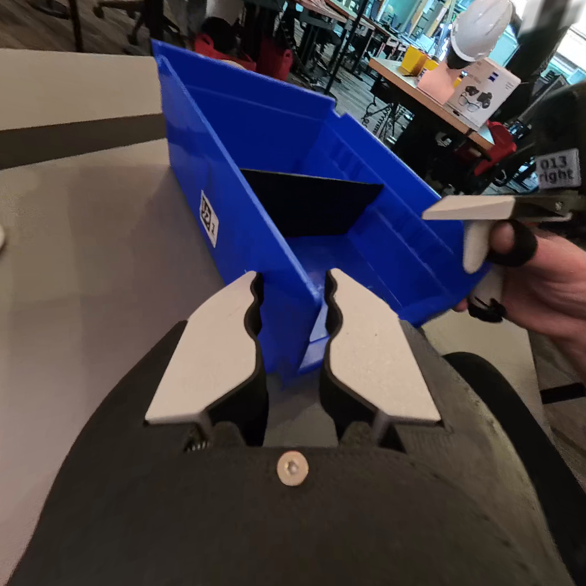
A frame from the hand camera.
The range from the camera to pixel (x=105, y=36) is 76.0 inches.
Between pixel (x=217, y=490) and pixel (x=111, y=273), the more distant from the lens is pixel (x=111, y=273).
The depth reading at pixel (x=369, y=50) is 194.4 inches.
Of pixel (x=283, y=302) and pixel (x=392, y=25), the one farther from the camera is pixel (x=392, y=25).
